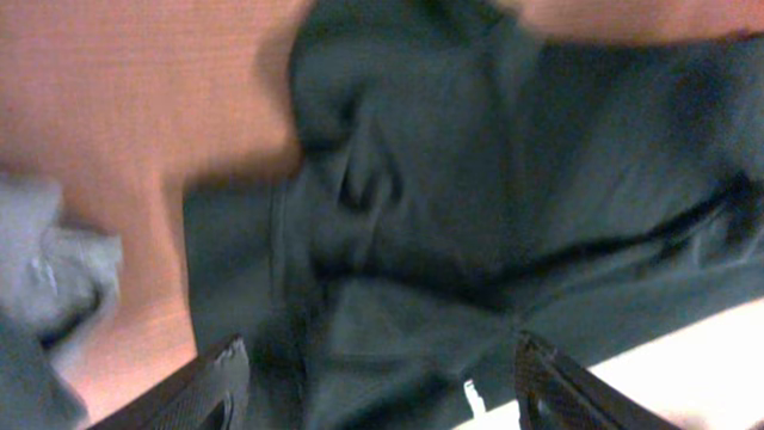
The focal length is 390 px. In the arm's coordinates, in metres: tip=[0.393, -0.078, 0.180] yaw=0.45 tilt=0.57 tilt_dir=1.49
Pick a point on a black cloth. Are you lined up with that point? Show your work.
Black cloth: pixel (523, 191)
Where the gripper would land: (298, 269)
Error right in the image: about 0.189 m
Error up in the image: about 0.063 m
Image right, in the arm's axes = (cos(yaw), sin(yaw)) = (cos(0.45), sin(0.45)) = (0.900, 0.435)
Image up, in the arm's axes = (-sin(yaw), cos(yaw)) = (-0.435, 0.900)
Move = error right * image right + error up * image up = 0.189 * (0.900, 0.435) + 0.063 * (-0.435, 0.900) = (0.143, 0.139) m
Target = tip + move = (0.393, -0.078) + (0.143, 0.139) = (0.536, 0.061) m
Distance to move = sqrt(0.143^2 + 0.139^2) = 0.199 m
Lined up (within 0.02 m)? 0.199 >= 0.02, so no
